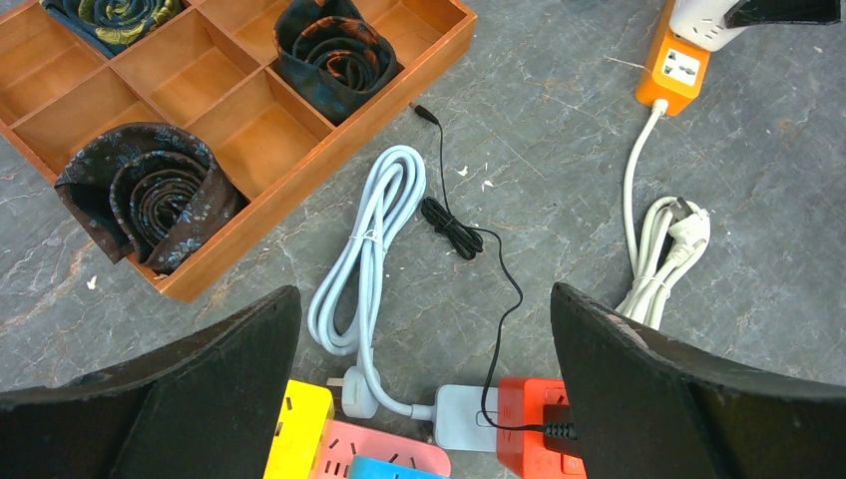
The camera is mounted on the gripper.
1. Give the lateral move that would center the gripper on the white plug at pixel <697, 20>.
Right 25.7 centimetres.
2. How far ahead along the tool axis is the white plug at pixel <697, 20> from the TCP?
33.4 centimetres.
